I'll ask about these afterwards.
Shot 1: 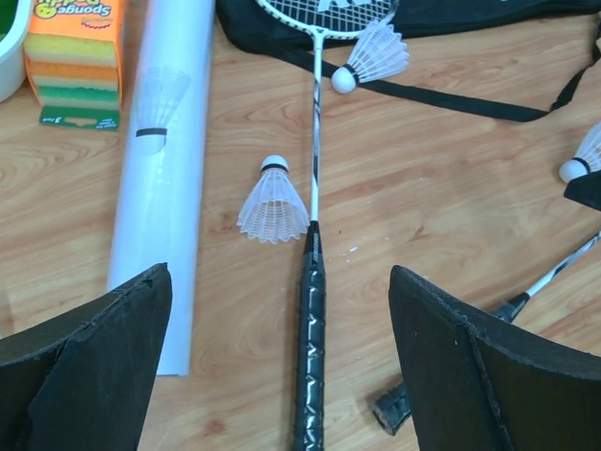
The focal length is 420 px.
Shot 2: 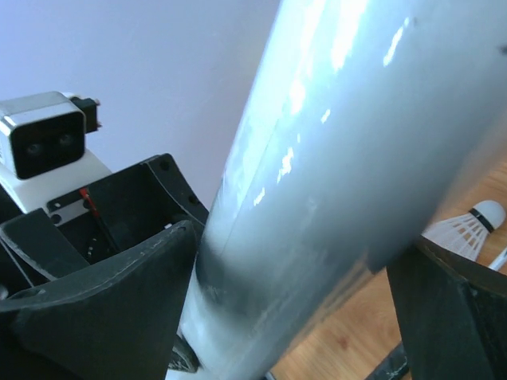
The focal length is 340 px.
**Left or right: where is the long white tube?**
Right

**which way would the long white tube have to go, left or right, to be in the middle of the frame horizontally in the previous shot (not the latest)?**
Right

